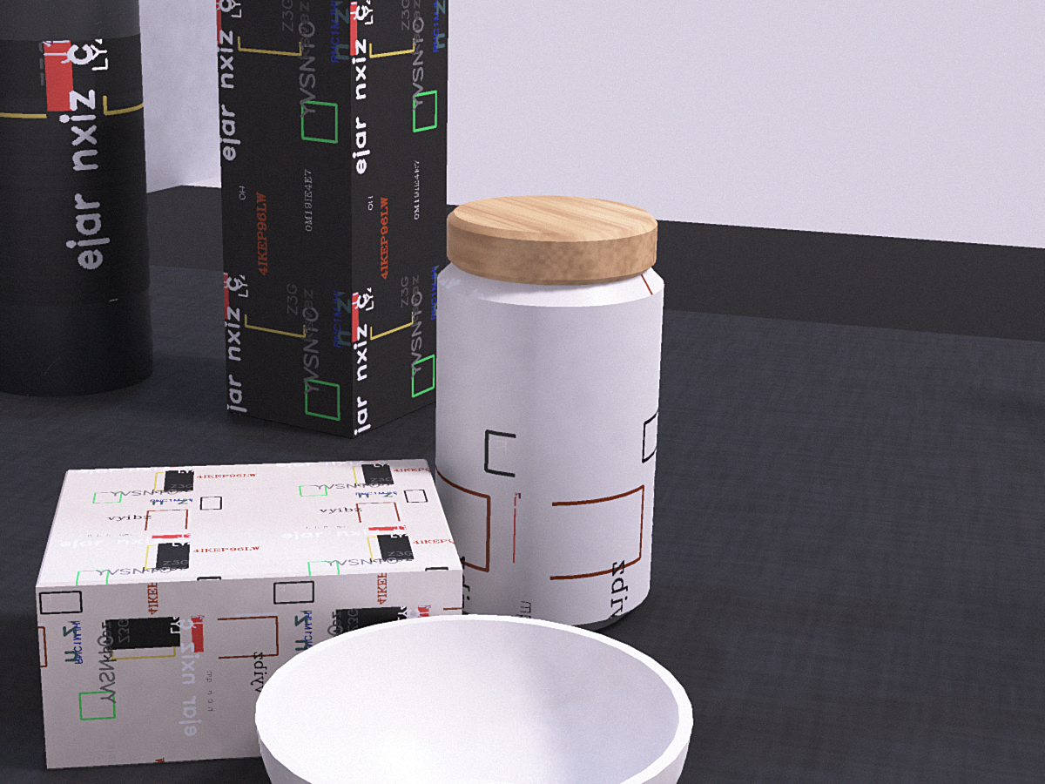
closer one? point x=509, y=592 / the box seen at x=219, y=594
The box seen at x=219, y=594 is closest.
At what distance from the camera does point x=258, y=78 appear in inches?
It's roughly 26.5 in from the lens.
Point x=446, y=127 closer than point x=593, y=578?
No.
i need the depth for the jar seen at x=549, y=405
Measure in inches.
Looks like 19.4 in.
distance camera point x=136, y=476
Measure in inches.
Its depth is about 19.5 in.
